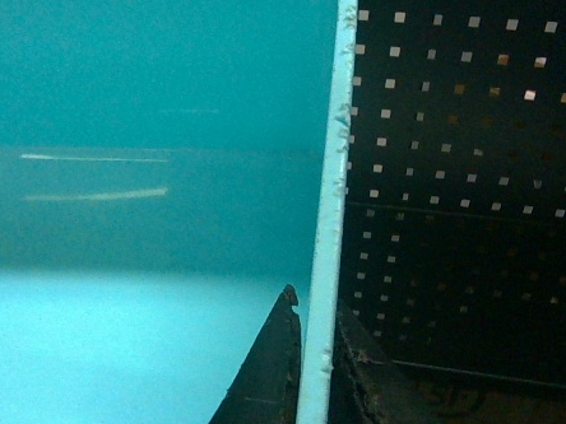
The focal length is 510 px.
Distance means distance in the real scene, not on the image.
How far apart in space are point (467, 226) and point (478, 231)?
1.7 cm

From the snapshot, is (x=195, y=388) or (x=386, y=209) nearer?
(x=195, y=388)

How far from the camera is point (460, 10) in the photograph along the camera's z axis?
485 millimetres

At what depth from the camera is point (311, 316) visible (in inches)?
2.96

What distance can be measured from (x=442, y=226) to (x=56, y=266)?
20.91 inches

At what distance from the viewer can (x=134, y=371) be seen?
0.169 m

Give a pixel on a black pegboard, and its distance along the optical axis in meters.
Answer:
[501,129], 0.555 meters

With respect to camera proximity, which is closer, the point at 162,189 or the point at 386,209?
the point at 162,189

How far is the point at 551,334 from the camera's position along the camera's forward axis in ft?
2.329

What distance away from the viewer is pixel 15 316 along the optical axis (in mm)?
184

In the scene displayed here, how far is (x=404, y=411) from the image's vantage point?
7.0cm

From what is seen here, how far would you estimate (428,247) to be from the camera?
2.135ft

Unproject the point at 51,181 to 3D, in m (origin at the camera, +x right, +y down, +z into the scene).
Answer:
(-0.091, -0.012, 0.197)

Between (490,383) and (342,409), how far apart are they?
0.663 metres

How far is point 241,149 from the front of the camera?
0.188 m

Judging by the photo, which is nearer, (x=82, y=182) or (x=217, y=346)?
(x=217, y=346)

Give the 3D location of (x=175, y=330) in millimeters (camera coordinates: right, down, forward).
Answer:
(-36, 39, 168)
